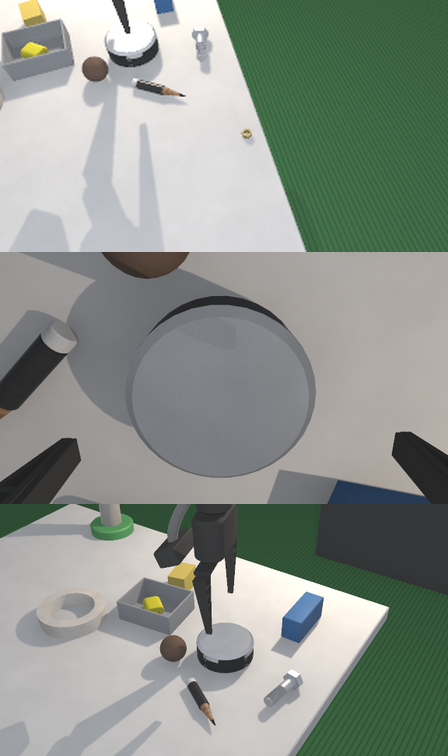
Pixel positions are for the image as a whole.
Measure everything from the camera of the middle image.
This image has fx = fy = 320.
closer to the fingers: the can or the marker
the can
